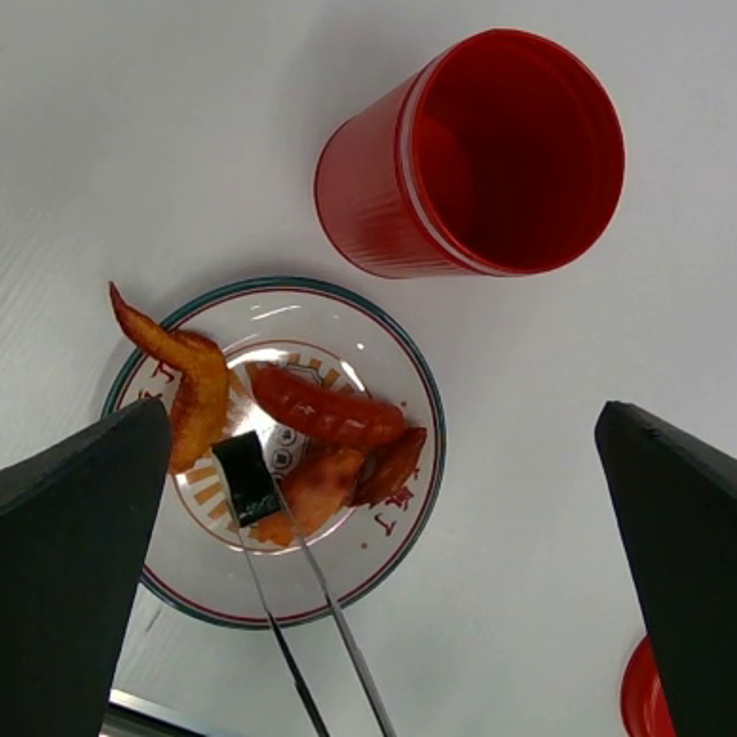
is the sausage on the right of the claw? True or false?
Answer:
false
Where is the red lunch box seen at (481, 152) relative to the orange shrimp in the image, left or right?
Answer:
right
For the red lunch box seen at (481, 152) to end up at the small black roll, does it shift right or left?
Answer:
left
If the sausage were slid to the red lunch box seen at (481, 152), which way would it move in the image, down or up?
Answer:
up
